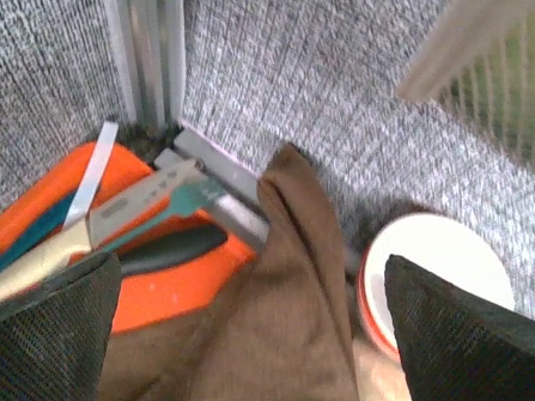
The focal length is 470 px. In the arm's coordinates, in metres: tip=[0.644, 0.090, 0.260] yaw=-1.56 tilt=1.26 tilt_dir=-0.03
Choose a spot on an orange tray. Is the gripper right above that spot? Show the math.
Orange tray: pixel (169, 293)
Where the gripper would land: (205, 339)
Error right in the picture ≈ -0.031 m
Error up in the picture ≈ 0.037 m
Picture right, in the arm's axes = (cos(yaw), sin(yaw)) = (cos(-1.56), sin(-1.56)) = (0.011, -1.000)
Picture up, in the arm's axes = (-sin(yaw), cos(yaw)) = (1.000, 0.011)
Move = error right × picture right + error up × picture up = -0.031 × (0.011, -1.000) + 0.037 × (1.000, 0.011) = (0.037, 0.031) m
Goal = tip + move = (0.644, 0.090) + (0.037, 0.031) = (0.681, 0.121) m
Length of the move = √(0.037² + 0.031²) = 0.048 m
Lined up (within 0.02 m)? 0.048 ≥ 0.02, so no
